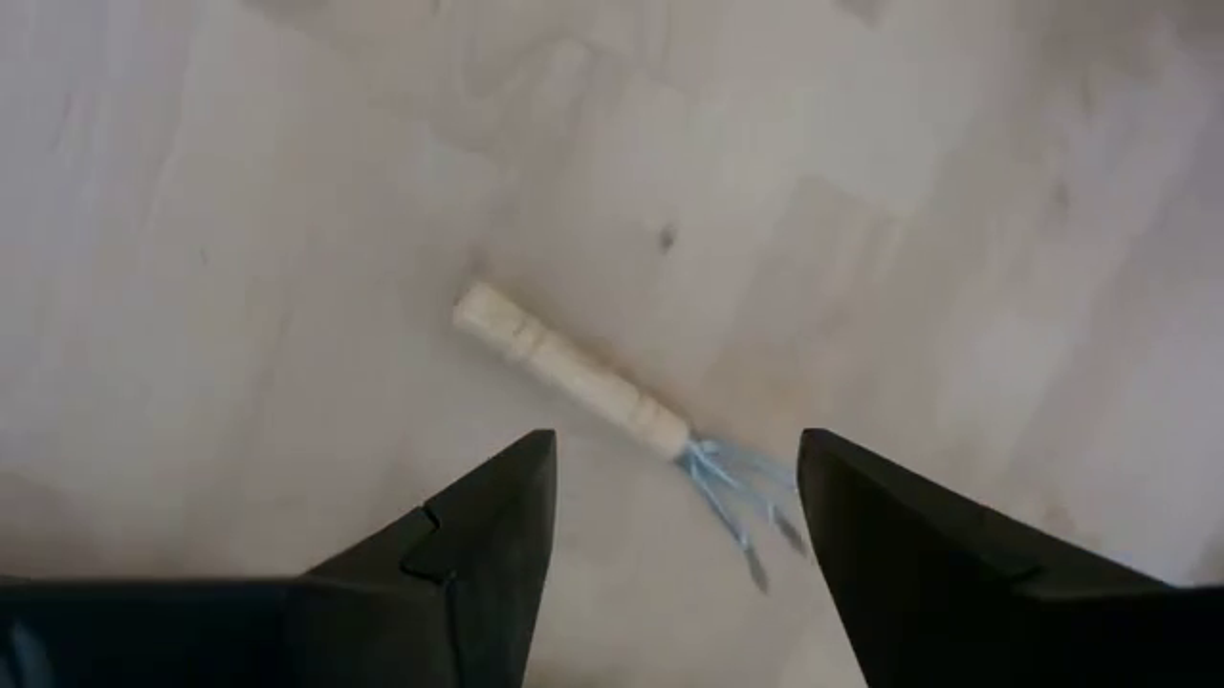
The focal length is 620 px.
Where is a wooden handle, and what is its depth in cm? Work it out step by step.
Pixel: (490, 316)
Opposite edges: (461, 298), (685, 441)
Span in the image = sqrt((685 - 461)^2 + (441 - 298)^2) = 266 px
True span: about 9.9 cm
Distance from the camera = focal length * true span / span in the image = 620 * 9.9 / 266 = 23.1 cm
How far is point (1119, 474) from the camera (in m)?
0.28
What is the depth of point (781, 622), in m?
0.27
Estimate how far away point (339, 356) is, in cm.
20.8
